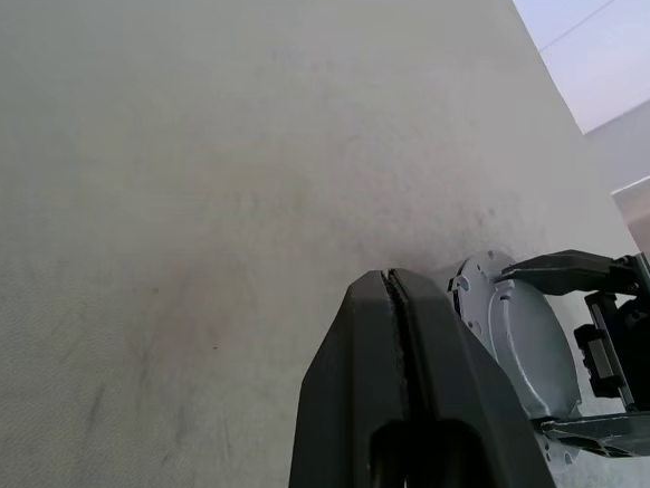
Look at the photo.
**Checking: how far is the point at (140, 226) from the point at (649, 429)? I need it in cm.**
about 20.3 centimetres

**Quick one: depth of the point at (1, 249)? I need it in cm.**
about 11.7 centimetres

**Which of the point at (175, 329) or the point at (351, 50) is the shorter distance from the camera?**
the point at (175, 329)

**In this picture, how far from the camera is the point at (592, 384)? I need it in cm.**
about 21.7 centimetres

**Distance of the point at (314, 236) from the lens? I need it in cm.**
about 19.0 centimetres

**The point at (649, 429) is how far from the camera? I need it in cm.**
about 16.6 centimetres

